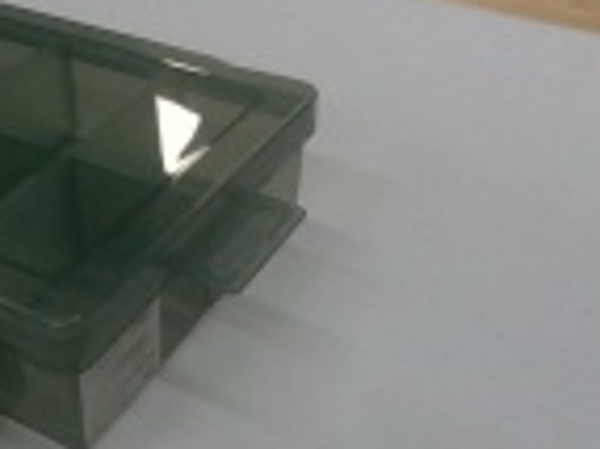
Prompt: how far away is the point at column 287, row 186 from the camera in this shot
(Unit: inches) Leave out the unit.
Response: 11.9

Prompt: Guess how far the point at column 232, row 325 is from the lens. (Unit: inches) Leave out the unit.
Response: 10.6

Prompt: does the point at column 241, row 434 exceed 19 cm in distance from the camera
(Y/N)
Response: Y

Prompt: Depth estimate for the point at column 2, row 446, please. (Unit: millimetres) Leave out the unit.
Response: 225

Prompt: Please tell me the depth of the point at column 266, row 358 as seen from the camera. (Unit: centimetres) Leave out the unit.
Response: 26.1

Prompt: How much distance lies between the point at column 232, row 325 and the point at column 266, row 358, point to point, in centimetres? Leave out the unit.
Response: 1.6

